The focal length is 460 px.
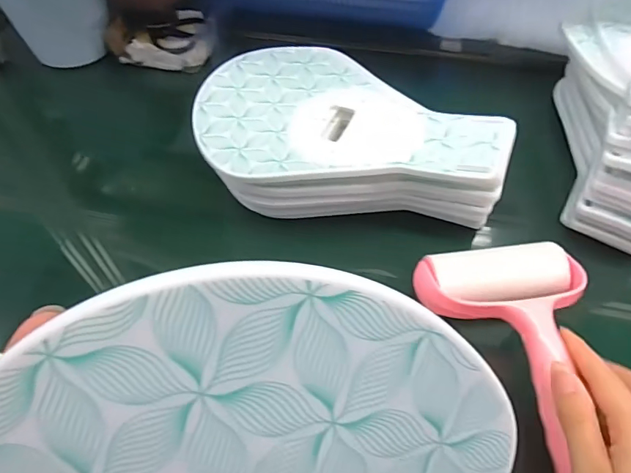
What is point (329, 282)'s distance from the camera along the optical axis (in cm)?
12.0

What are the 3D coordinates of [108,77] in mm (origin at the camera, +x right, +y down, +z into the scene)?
(-282, -217, 610)

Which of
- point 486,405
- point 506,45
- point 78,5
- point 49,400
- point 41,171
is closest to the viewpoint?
point 49,400

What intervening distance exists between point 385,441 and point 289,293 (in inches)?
2.16

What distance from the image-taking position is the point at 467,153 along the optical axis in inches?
13.54

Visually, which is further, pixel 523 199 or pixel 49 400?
pixel 523 199

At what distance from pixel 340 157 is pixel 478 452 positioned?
26.0cm

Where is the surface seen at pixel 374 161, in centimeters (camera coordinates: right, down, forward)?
(4.6, -6.0, 36.2)

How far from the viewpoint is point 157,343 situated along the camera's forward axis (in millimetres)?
112

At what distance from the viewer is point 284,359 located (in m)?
0.121

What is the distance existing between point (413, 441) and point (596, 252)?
37.0 cm

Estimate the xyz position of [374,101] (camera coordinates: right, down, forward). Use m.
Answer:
(0.054, -0.124, 0.413)

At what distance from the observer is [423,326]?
0.130m

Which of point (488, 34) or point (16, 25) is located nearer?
point (16, 25)

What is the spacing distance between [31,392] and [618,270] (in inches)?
18.19

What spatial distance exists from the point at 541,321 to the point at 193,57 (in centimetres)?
47.9

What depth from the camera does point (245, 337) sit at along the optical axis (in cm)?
11.7

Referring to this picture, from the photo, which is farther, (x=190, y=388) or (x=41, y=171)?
(x=41, y=171)

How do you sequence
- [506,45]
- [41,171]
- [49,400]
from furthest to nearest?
[41,171] > [506,45] > [49,400]

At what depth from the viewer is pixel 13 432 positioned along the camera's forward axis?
11.1cm

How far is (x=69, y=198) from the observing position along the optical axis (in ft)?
2.596

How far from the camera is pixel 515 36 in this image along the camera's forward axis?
58.8 cm

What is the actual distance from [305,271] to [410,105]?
32.0 cm
